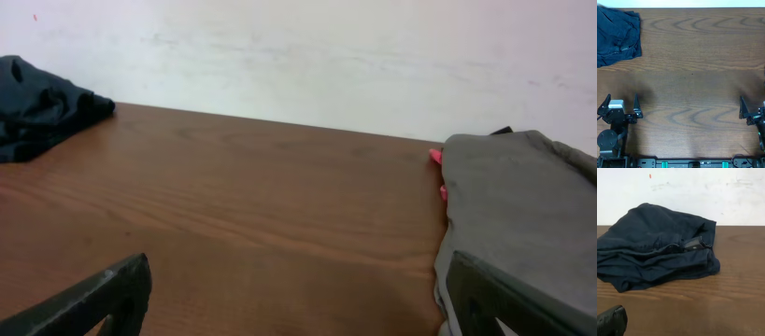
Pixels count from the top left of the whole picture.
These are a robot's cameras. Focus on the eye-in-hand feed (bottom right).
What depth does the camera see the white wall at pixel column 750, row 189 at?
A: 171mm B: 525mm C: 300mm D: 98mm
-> B: 525mm
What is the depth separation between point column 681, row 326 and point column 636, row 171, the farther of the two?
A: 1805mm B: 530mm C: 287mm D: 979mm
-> C: 287mm
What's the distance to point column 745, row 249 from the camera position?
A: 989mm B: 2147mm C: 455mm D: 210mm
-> C: 455mm
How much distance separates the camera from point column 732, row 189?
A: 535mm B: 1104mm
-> A: 535mm
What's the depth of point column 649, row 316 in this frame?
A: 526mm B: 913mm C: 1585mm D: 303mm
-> D: 303mm
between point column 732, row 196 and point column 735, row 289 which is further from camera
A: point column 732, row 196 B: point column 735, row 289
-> A: point column 732, row 196
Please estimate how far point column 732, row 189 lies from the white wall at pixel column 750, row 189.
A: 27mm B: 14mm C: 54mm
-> C: 54mm
